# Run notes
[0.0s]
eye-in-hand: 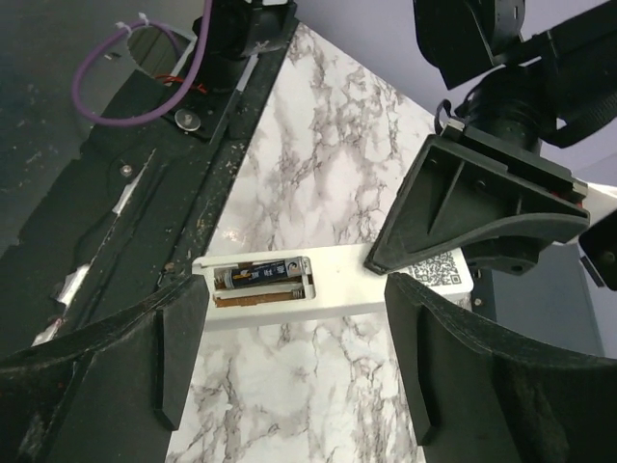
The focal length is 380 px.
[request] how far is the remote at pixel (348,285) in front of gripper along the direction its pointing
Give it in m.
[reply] Something like 0.024 m.
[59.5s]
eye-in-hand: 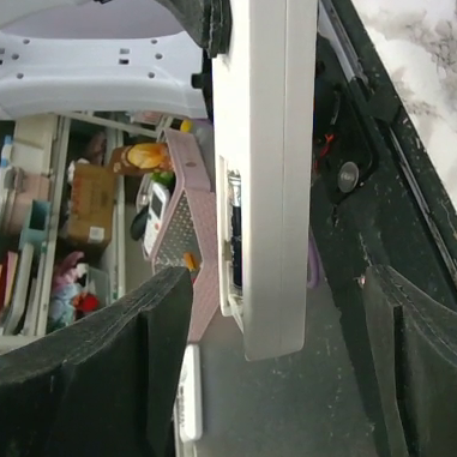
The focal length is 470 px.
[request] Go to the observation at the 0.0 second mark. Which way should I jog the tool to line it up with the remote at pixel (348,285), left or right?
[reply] From what I can see, right.
